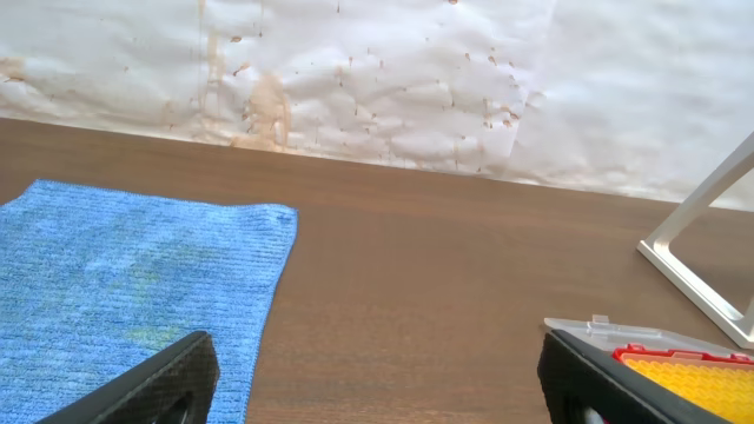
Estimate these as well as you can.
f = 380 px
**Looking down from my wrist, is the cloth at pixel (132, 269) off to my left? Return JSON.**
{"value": true}

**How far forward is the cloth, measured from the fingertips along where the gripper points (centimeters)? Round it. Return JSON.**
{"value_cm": 20}

